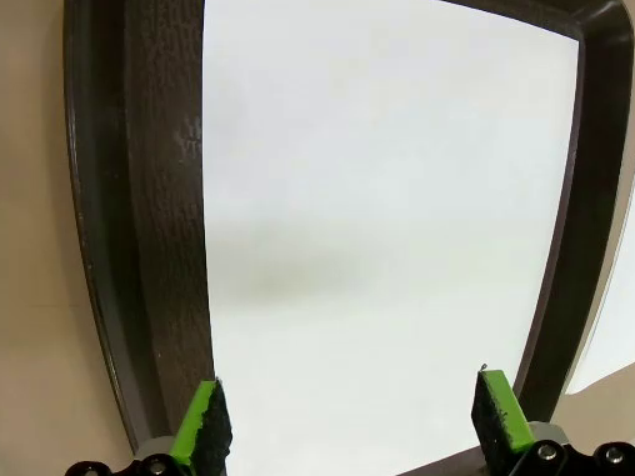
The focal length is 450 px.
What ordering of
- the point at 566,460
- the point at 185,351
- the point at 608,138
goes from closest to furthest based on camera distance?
the point at 566,460
the point at 185,351
the point at 608,138

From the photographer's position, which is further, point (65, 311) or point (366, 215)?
point (366, 215)

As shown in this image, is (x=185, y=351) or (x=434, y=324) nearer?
(x=185, y=351)

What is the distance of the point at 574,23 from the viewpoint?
0.21 meters

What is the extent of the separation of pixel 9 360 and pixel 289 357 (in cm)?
13.7

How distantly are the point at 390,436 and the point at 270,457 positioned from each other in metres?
0.08

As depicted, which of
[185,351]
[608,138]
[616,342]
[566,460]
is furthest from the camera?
[616,342]

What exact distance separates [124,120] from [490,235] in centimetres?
19.7

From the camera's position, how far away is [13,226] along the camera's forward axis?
0.496ft

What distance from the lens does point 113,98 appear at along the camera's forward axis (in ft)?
0.49

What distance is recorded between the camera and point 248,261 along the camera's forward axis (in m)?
0.20

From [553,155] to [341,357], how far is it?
172mm

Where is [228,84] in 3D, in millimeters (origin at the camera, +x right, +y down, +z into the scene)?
(-35, -60, 166)

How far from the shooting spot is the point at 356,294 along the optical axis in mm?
222

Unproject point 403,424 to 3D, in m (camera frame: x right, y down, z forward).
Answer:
(0.055, 0.121, 0.273)

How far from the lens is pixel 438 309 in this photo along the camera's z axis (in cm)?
24.7

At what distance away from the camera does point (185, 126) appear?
166 millimetres

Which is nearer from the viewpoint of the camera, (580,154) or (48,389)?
(48,389)

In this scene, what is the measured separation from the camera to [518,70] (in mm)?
212

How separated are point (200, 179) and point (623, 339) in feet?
1.40

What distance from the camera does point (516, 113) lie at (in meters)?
0.22

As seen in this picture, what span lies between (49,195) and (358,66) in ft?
0.45

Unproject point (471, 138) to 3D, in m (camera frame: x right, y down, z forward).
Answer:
(0.078, -0.051, 0.216)
